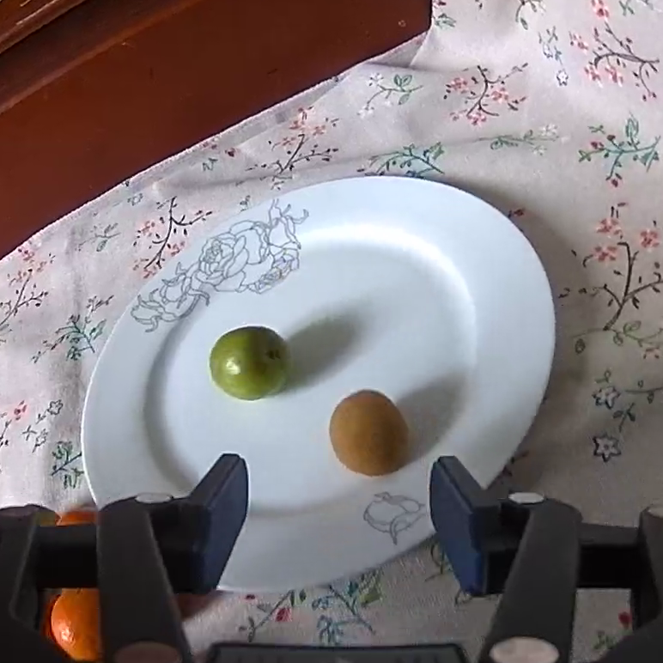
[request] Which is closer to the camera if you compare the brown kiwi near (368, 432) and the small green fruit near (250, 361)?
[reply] the brown kiwi
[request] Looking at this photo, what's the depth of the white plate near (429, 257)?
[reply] about 26.9 cm
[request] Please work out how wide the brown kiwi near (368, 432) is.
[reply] about 2.5 cm
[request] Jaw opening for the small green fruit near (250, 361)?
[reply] about 3.2 cm
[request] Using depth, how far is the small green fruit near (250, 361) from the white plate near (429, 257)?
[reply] about 8.9 cm
